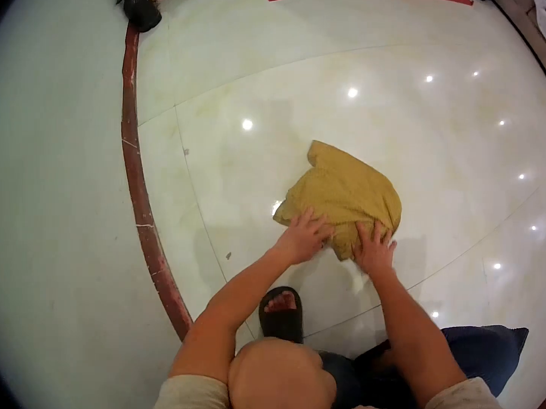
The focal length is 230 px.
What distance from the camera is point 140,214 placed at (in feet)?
1.879

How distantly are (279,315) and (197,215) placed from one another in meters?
0.346

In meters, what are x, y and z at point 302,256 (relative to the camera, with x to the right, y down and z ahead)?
(0.062, 0.112, 0.493)

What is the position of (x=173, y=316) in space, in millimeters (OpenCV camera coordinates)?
(-284, 304, 542)

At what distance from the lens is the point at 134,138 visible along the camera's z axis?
2.077ft

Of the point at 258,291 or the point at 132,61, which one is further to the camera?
the point at 132,61

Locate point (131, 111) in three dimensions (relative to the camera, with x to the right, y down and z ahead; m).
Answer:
(-0.495, -0.302, 0.636)

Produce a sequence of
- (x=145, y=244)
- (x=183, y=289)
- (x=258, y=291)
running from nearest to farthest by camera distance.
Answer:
(x=258, y=291)
(x=145, y=244)
(x=183, y=289)

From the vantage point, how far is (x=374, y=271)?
1.488ft

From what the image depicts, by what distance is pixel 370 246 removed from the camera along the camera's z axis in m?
0.510

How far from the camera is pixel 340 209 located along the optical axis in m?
0.582

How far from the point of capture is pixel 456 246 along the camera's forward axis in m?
0.557

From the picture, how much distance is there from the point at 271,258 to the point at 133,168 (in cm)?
49.0

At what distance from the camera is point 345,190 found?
58.9 centimetres

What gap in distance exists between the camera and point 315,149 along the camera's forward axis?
59.6 cm

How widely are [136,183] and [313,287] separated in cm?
58.0

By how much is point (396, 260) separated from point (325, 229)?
9.48 inches

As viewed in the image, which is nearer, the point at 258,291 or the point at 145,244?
the point at 258,291

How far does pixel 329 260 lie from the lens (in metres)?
0.591

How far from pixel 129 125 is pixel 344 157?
0.679 meters

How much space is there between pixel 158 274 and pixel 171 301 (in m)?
0.083

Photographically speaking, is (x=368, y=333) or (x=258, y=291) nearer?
(x=258, y=291)

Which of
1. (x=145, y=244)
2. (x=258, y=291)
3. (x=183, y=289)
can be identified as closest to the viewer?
(x=258, y=291)
